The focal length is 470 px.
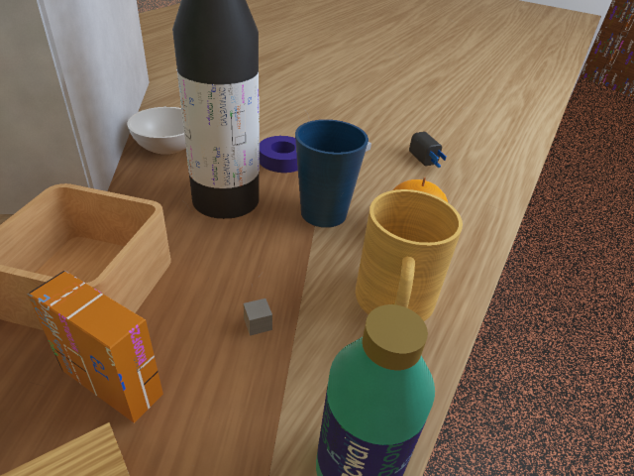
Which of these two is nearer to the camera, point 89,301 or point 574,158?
point 89,301

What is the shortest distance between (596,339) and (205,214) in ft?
4.195

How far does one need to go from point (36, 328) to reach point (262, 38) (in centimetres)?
81.9

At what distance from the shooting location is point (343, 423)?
0.244 m

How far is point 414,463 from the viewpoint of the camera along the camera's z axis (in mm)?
320

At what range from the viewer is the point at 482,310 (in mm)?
436

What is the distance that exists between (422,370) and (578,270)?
5.146 ft

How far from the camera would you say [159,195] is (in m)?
0.536

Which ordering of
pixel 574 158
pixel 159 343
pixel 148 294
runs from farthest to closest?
pixel 574 158 → pixel 148 294 → pixel 159 343

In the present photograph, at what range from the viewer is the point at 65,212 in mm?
446

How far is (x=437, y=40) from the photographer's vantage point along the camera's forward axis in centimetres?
110.3

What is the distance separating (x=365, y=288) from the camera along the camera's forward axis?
0.412 m

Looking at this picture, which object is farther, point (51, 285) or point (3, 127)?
point (3, 127)

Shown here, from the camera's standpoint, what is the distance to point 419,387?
0.234 meters

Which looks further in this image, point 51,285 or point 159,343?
point 159,343

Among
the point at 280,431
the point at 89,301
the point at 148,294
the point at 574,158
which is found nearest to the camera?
the point at 89,301

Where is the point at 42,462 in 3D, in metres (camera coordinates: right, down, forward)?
(-0.160, 0.130, 0.272)

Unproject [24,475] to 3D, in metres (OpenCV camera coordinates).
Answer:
(-0.166, 0.135, 0.266)

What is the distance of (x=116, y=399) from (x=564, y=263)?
1.608 meters

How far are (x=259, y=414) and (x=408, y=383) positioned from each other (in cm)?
15.1

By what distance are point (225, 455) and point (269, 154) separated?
1.226 feet

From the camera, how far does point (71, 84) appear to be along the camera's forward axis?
17.05 inches

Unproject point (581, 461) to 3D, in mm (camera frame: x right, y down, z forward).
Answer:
(595, 504, 1055)
